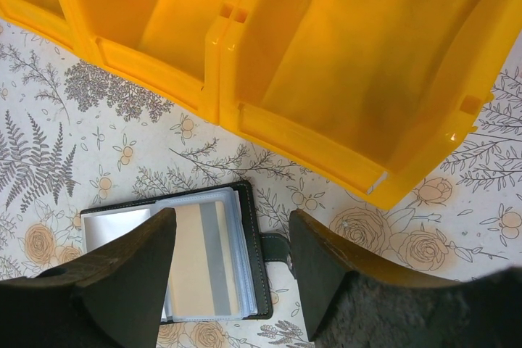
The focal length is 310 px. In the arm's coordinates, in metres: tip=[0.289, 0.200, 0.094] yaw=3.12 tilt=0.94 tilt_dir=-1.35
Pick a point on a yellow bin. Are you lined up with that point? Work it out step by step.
Yellow bin: pixel (349, 81)
Going straight down, the gripper lands at: (271, 205)
Offset right in the image ≈ 0.056 m
Offset up in the image ≈ 0.087 m
Image right, in the arm's axes = (cos(yaw), sin(yaw)) = (cos(3.12), sin(3.12)) = (-1.000, 0.022)
Image up, in the arm's axes = (-sin(yaw), cos(yaw)) = (-0.022, -1.000)
Move = offset right × image right + offset up × image up = 0.056 × (-1.000, 0.022) + 0.087 × (-0.022, -1.000) = (-0.058, -0.086) m
Goal = tip + move = (0.289, 0.200) + (-0.058, -0.086) = (0.231, 0.114) m
Distance to move = √((-0.058)² + (-0.086)²) = 0.104 m
Lined up (within 0.02 m)? 0.104 ≥ 0.02, so no
